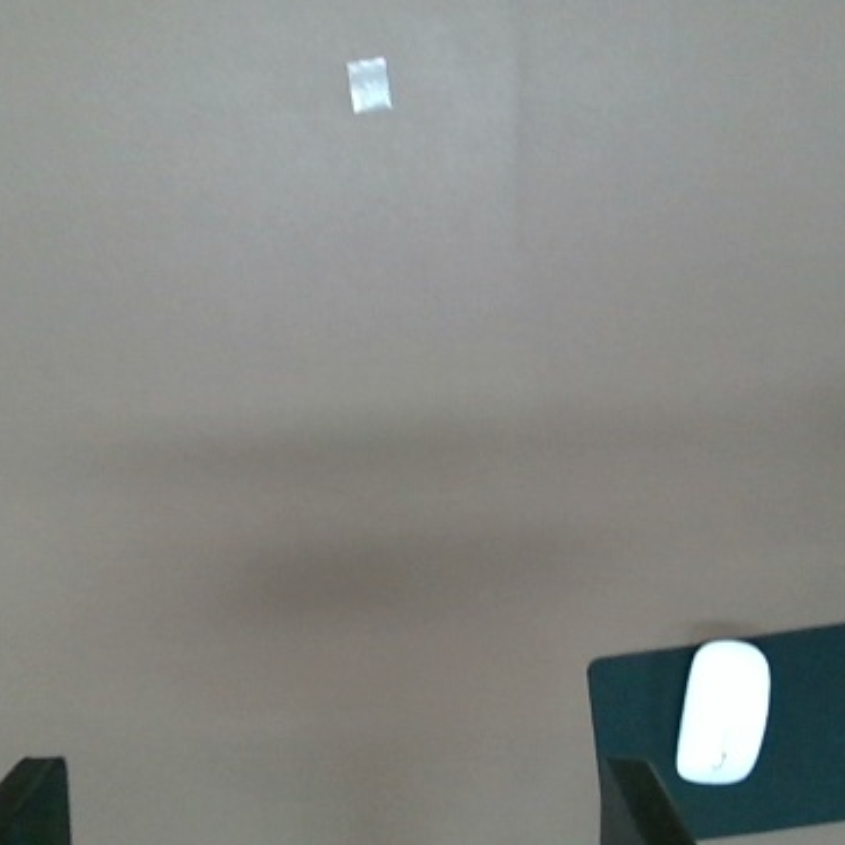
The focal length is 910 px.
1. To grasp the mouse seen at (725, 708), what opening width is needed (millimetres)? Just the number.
61
